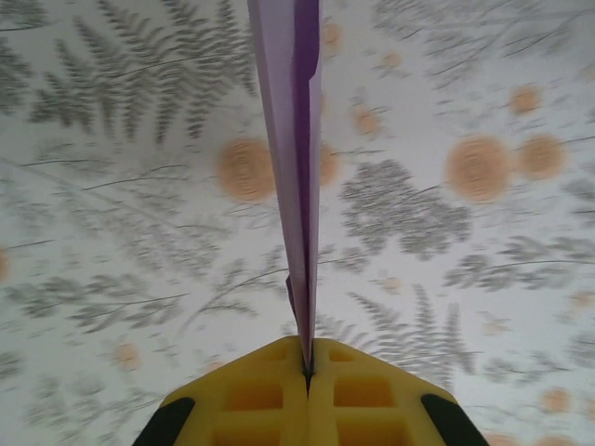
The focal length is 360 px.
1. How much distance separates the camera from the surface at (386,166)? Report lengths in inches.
9 in
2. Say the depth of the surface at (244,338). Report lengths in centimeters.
23 cm
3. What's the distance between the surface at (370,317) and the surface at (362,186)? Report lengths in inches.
3 in
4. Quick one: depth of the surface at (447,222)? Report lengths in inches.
9 in
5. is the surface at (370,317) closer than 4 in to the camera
No
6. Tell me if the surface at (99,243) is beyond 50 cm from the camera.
No
